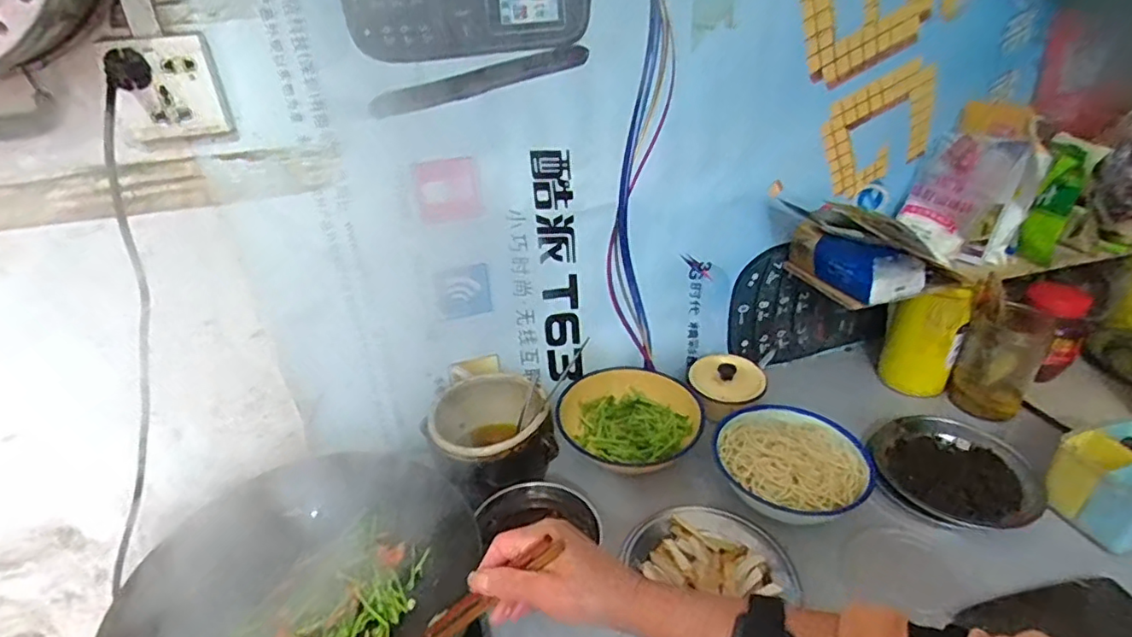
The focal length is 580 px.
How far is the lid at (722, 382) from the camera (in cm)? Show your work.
Endpoints: (687, 379), (767, 379)
True size ~ 11.6 cm
Size in pixels = 767 - 687 = 80 px
Depth = focal length * true size / size in pixels = 580 * 11.6 / 80 = 84.1 cm
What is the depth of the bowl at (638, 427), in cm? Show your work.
Endpoints: (554, 419), (704, 419)
True size ~ 20.3 cm
Size in pixels = 704 - 554 = 150 px
Depth = focal length * true size / size in pixels = 580 * 20.3 / 150 = 78.5 cm
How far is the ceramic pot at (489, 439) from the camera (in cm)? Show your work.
Endpoints: (433, 457), (550, 406)
True size ~ 15.8 cm
Size in pixels = sqrt((550 - 433)**2 + (457 - 406)**2) = 128 px
Depth = focal length * true size / size in pixels = 580 * 15.8 / 128 = 71.6 cm
